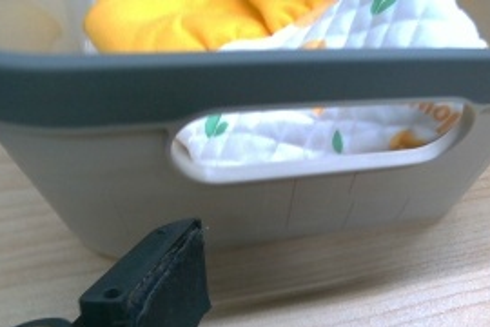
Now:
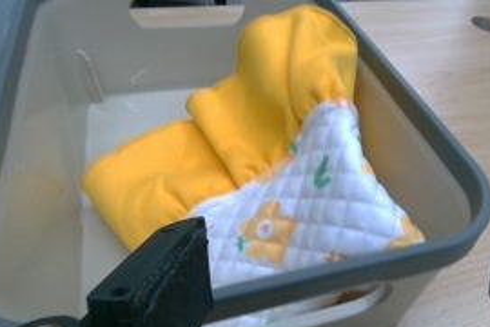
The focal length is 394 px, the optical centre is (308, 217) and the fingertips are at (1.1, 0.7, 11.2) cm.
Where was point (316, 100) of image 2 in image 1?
out of view
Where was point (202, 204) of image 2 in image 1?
[227, 45]
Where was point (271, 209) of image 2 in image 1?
[314, 46]
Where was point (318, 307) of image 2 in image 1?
[372, 150]
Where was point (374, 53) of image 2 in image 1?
out of view
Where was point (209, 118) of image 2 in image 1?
out of view
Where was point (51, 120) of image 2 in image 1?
out of view
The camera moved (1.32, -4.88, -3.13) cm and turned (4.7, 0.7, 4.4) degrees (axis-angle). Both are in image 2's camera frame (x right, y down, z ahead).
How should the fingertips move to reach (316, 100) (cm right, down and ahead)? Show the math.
Same point in image 1: out of view, so can't triangulate
Depth ≈ 18.7 cm
Right of the camera = (x − centre x) × depth / focal length = (316 − 308) × 18.7 / 394 = 0.4 cm
Down from the camera = (y − centre y) × depth / focal length = (100 − 217) × 18.7 / 394 = -5.6 cm
From the fingertips = (right, down, depth) − fingertips = (0.4, -5.6, 18.7) − (1.1, 0.7, 11.2) = (-0.7, -6.3, 7.5) cm
Is that point where the fingertips would close? no
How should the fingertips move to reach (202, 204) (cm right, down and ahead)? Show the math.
Same point in image 1: (227, 45)
Lens distortion: small
Without the rotation = (227, 45) rotated by (-4.7, -0.7, -4.4) degrees = (213, 88)
Parallax in y = 88 − 204 = -116 px
Pixels from centre = 88 − 217 = -129 px
Depth = (focal length × move down − pixels from centre × move ahead) / parallax = (394 × (-4.88) − (-129) × (-3.13)) / (-116) = (-1922.72 − 403.77) / (-116) = -2326.49 / (-116) = 20.1 cm
Right of the camera = (x − centre x) × depth / focal length = (202 − 308) × 20.1 / 394 = -5.4 cm
Down from the camera = (y − centre y) × depth / focal length = (204 − 217) × 20.1 / 394 = -0.7 cm
From the fingertips = (right, down, depth) − fingertips = (-5.4, -0.7, 20.1) − (1.1, 0.7, 11.2) = (-6.5, -1.4, 8.9) cm
Is that point where the fingertips would close? no
